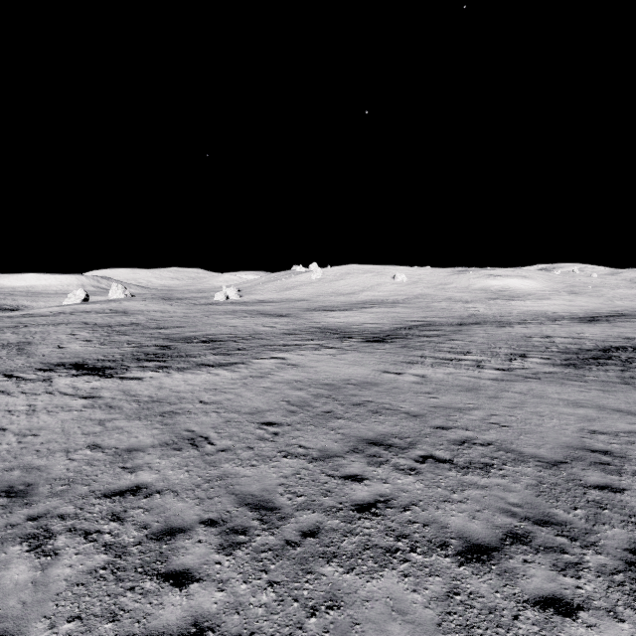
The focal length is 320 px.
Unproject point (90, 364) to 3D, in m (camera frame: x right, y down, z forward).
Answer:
(-14.25, 2.90, 19.95)

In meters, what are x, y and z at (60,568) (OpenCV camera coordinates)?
(-4.43, 4.31, 5.46)

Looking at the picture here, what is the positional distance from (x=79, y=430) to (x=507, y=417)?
14664 mm

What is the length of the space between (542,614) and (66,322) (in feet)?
169

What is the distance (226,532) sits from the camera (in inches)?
245

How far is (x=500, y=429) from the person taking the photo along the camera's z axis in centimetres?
1027

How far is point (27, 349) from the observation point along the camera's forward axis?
2489cm

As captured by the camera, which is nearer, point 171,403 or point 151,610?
point 151,610

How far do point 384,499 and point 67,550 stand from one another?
245 inches

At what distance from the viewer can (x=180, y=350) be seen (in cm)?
2378

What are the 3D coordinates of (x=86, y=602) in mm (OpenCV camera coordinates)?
(-3542, 4365, 4875)

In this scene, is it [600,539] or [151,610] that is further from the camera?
[600,539]

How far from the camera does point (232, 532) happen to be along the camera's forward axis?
621cm

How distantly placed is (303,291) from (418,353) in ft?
195

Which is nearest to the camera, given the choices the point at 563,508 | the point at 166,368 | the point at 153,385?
the point at 563,508

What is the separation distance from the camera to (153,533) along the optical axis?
622 cm

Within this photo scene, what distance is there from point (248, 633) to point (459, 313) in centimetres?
4526

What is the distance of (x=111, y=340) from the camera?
94.1 feet

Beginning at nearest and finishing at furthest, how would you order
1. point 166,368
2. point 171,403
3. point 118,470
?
point 118,470
point 171,403
point 166,368

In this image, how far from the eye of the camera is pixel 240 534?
6.16 m

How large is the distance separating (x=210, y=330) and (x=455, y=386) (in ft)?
86.3

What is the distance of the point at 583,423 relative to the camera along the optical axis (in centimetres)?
1058

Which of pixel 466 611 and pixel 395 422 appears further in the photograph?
pixel 395 422
